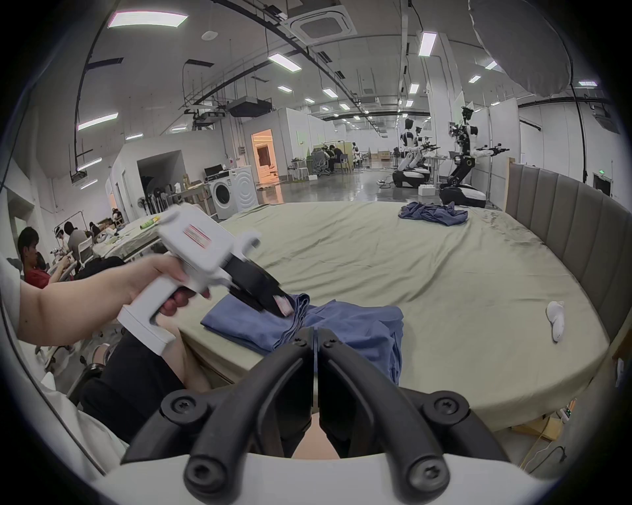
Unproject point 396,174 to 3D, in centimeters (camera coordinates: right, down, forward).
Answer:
(178.7, -175.0, 368.2)

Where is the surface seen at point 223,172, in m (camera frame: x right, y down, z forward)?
(-1.468, -1.281, 2.591)

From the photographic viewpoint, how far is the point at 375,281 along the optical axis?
45.8 cm

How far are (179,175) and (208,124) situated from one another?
2.477 meters

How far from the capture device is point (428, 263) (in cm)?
48.9

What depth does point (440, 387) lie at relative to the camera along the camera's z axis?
198 millimetres

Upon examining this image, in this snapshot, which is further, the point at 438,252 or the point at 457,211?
the point at 457,211

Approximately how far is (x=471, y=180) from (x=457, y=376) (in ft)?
15.037

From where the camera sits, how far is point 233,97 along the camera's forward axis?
5538 millimetres

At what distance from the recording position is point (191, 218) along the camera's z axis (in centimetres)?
22.2

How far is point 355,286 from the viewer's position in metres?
0.451

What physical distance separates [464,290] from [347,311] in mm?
319

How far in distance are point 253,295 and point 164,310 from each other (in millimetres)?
133

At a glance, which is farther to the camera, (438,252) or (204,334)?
(438,252)

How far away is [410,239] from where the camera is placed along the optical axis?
63.8 cm

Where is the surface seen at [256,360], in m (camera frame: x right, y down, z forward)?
(-0.110, 0.198, 0.297)

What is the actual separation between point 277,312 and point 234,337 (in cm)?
17.5

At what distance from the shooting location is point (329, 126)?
686.4 cm

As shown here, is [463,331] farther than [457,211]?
No

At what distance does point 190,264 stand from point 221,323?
0.208 meters

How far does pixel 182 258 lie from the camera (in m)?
0.203

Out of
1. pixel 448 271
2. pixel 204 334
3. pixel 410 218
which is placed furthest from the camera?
pixel 410 218

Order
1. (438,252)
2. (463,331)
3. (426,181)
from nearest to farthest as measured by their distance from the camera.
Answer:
(463,331) < (438,252) < (426,181)
